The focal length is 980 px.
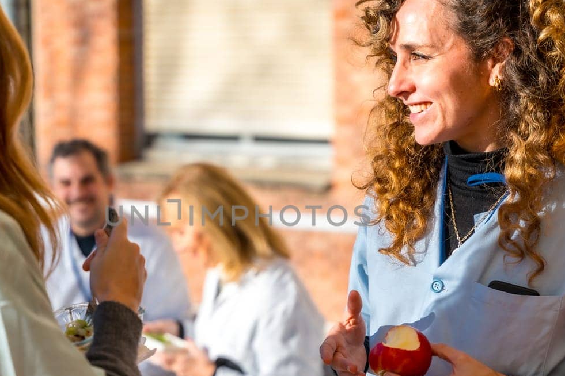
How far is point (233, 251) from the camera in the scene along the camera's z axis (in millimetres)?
4107

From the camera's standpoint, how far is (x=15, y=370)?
1.43 m

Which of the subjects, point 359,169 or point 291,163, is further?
point 291,163

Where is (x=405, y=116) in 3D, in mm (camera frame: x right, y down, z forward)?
(280, -164, 2257)

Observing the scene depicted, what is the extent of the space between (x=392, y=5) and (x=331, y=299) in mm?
5786

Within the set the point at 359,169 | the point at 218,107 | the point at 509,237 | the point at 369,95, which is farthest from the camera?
the point at 218,107

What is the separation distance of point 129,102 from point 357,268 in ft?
23.7

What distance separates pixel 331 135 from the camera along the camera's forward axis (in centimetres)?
809

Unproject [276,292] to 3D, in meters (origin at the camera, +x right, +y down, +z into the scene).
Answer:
(-0.03, 0.43, 3.99)

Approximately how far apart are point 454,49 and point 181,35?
7.18m

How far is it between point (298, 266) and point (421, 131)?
236 inches

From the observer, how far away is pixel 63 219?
183 inches

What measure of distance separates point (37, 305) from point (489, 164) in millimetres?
1000

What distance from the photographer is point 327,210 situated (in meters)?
7.80

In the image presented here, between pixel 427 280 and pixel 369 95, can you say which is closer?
pixel 427 280

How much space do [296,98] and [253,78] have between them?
508 millimetres

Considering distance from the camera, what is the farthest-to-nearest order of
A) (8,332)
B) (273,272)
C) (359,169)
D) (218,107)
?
(218,107)
(273,272)
(359,169)
(8,332)

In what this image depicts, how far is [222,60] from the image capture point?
8.84 metres

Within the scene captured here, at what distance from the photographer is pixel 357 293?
6.91 feet

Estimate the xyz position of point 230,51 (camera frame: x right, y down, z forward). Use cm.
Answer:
(-47, -122, 877)

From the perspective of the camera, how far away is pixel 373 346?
2033 mm

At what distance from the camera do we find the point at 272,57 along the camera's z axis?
848cm

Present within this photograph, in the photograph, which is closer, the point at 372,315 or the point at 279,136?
the point at 372,315
